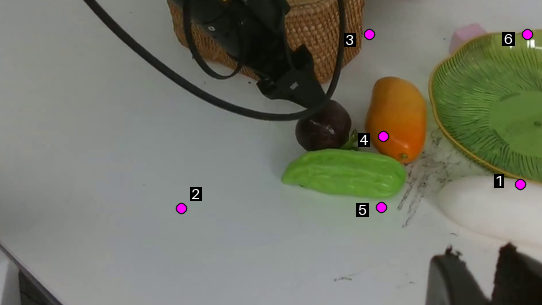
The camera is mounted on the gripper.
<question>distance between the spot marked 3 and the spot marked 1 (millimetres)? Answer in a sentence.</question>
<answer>My estimate is 341 mm.</answer>
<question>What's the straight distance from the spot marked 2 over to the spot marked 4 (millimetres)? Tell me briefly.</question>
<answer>Approximately 234 mm.</answer>
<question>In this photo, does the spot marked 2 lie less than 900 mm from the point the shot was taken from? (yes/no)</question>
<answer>Yes.</answer>
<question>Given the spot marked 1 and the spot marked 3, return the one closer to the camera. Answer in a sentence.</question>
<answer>I'd say the spot marked 1.</answer>
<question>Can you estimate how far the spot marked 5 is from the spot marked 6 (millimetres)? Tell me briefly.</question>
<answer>Around 302 mm, point to point.</answer>
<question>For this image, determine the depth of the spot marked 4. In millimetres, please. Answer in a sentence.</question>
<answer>That's 560 mm.</answer>
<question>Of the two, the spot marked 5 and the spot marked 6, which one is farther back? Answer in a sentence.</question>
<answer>The farther one is the spot marked 6.</answer>
